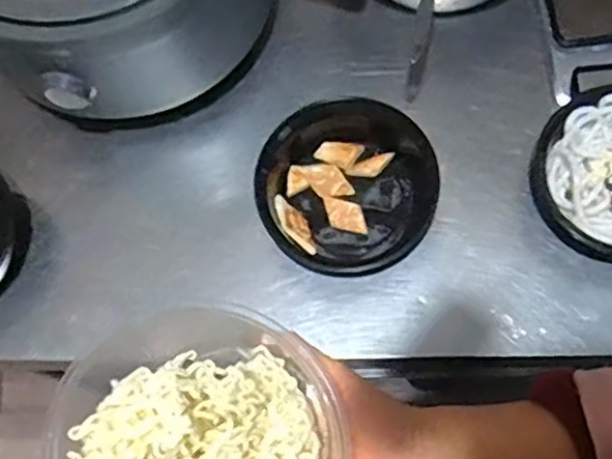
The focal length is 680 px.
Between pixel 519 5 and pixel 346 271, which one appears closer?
pixel 346 271

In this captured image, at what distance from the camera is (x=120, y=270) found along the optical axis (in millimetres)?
698

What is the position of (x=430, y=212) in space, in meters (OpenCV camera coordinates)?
(0.125, -0.016, 0.677)

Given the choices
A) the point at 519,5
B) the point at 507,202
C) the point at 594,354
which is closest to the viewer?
the point at 594,354

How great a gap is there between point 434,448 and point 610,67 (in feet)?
1.613

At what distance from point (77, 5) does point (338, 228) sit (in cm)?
29.6

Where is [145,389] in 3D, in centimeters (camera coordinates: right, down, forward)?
(-7.8, 7.9, 33.7)

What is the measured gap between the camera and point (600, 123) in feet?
2.135

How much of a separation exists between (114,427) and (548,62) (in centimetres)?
60.6

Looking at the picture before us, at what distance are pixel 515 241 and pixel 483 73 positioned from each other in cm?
20.1

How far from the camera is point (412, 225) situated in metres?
0.675

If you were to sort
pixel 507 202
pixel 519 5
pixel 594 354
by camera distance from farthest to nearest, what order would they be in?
pixel 519 5 > pixel 507 202 > pixel 594 354

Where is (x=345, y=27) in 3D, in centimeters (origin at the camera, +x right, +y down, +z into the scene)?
(4.7, -22.2, 78.8)

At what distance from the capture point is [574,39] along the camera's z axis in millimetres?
705

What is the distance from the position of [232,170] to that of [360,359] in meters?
0.240

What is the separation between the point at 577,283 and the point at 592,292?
0.017 m

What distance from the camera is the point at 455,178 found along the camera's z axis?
0.691 metres

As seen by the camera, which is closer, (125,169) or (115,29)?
(115,29)

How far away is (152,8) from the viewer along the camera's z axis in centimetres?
64.1

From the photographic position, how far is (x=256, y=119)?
2.447 feet

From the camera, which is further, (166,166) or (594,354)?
(166,166)

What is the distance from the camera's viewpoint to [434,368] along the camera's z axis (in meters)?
0.641

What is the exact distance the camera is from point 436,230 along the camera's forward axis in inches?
26.49
